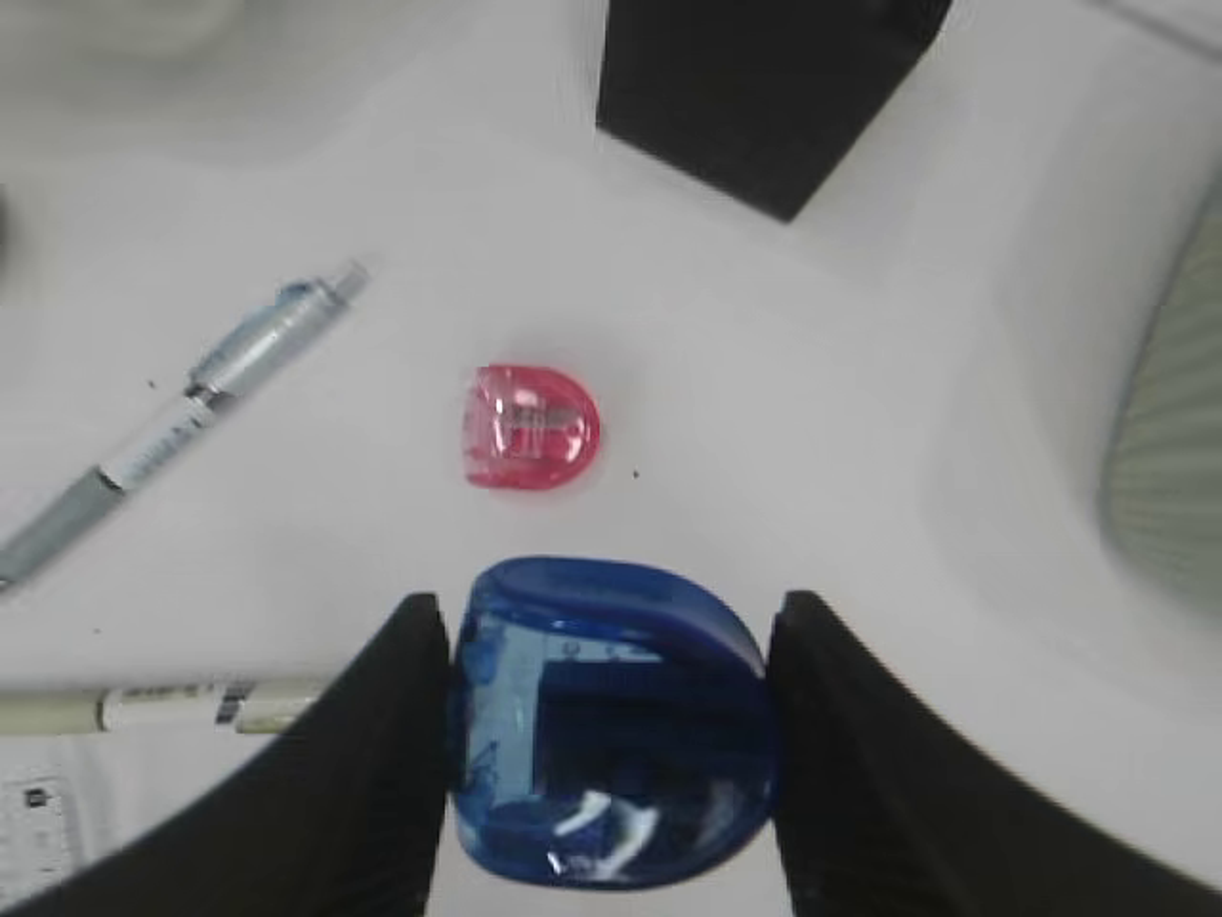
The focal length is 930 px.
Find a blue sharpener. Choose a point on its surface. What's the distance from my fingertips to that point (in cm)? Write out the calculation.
Where the fingertips would meet: at (605, 618), depth ≈ 12.1 cm
Blue sharpener: at (611, 726), depth ≈ 10.1 cm
Forward = object depth − fingertip depth = 10.1 − 12.1 = -2.0 cm
Right of the fingertips ≈ 0.1 cm
Down from the fingertips ≈ 0.7 cm
Total distance = √(forward² + right² + down²) = √((-2.0)² + 0.1² + 0.7²) = 2.1 cm
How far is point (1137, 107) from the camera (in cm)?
31.3
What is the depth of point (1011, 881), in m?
0.062
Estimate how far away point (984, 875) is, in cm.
6.3
